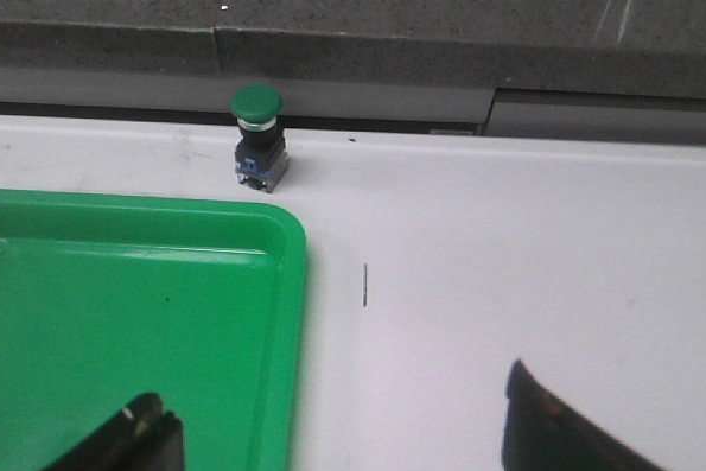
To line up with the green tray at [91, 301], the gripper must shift left.
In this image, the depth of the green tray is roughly 16 inches.
